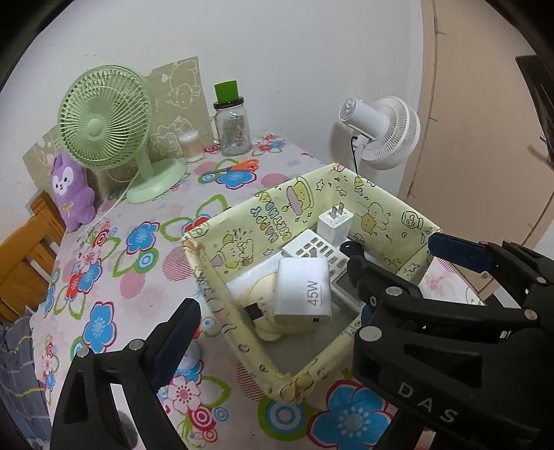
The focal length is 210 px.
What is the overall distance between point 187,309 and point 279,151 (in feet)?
1.51

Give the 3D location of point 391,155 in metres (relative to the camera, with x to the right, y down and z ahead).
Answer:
(0.357, -0.274, 0.571)

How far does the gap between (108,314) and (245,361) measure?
26.5 cm

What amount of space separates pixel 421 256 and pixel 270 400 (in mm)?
186

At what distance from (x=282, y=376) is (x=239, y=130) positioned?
0.49m

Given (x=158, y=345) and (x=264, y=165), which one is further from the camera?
(x=264, y=165)

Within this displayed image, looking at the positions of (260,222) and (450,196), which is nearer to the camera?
(260,222)

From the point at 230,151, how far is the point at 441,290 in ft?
1.66

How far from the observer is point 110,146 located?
10.35 inches

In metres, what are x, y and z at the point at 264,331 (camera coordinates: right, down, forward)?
(-0.015, 0.088, 0.196)

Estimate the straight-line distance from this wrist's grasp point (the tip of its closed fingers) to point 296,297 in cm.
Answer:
3.7

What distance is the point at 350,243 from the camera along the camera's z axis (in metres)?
0.26

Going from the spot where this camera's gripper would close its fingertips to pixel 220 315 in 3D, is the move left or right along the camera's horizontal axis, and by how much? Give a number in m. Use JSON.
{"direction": "left", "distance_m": 0.037}

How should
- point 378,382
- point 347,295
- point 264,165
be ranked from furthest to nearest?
point 264,165, point 347,295, point 378,382

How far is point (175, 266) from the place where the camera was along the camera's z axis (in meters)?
0.28

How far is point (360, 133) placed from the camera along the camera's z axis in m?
0.61

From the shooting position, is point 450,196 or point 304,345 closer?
point 304,345

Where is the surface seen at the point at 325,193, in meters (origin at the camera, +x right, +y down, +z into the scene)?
(0.056, -0.058, 0.250)

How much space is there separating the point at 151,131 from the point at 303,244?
0.52m

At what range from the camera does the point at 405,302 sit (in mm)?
65

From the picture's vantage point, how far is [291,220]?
0.788 feet

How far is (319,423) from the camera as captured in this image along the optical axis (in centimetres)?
14.2

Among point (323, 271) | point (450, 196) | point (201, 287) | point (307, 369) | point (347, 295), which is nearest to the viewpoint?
point (307, 369)

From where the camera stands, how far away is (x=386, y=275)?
0.281 feet

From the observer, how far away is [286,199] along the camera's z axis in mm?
219

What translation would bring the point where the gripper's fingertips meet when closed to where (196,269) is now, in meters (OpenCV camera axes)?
(-0.062, -0.014, 0.019)

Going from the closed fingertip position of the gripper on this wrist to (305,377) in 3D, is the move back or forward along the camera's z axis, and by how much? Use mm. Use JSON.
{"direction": "back", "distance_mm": 34}
